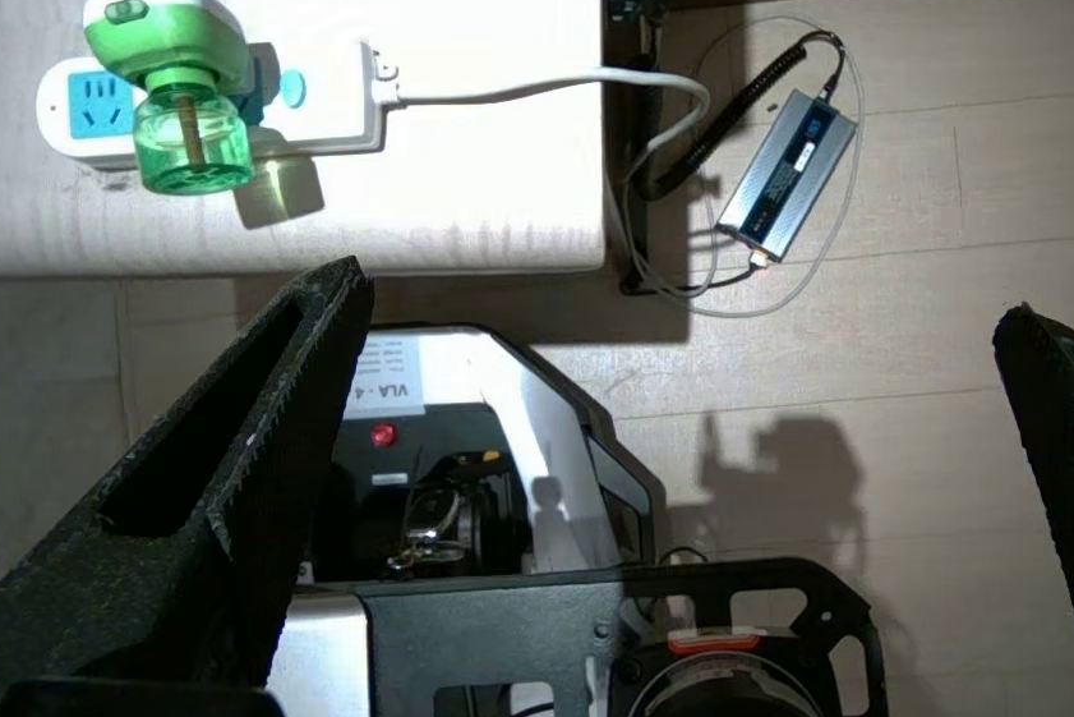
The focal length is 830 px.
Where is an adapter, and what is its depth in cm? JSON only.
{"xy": [798, 154], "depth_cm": 109.6}
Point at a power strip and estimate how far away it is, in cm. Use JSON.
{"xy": [310, 106], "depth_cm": 39.9}
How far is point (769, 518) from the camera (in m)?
1.143
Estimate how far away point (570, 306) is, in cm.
119.3
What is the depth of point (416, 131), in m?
0.422
